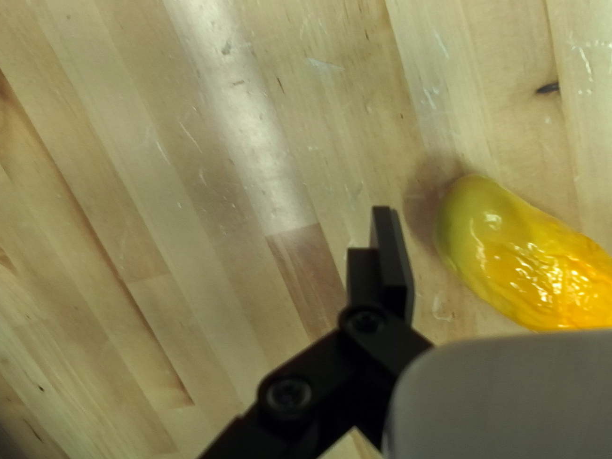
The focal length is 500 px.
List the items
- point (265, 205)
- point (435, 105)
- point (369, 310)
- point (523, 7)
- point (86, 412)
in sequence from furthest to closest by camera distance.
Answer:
point (86, 412)
point (265, 205)
point (435, 105)
point (523, 7)
point (369, 310)

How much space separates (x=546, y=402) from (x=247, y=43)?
0.234 m

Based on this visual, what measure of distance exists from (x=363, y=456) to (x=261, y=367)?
0.109 m

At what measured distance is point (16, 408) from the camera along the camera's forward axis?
1.363 ft

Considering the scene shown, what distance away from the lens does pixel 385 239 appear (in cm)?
12.4

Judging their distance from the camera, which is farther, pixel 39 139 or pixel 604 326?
pixel 39 139

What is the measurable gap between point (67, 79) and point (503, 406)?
0.289 m

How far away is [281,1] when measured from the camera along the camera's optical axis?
9.70 inches

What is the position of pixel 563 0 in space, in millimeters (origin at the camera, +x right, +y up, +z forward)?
(119, 105, 224)

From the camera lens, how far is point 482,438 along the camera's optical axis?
6.4 cm

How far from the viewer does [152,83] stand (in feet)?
0.907

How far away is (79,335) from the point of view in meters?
0.368

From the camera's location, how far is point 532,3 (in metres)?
0.227

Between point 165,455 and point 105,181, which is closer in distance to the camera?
point 105,181

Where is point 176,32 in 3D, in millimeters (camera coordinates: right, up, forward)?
(-66, 101, 262)

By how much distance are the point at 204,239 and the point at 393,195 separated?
0.120m

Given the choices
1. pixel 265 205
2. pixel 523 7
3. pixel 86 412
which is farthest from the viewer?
pixel 86 412

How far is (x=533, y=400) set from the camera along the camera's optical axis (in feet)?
0.220

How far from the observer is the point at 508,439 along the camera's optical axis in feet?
0.208

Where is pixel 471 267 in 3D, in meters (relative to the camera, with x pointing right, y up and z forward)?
(0.082, -0.019, 0.243)

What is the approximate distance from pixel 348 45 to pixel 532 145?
0.108 meters

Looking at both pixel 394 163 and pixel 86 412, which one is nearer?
pixel 394 163

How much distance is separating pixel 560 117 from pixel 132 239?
0.846 feet
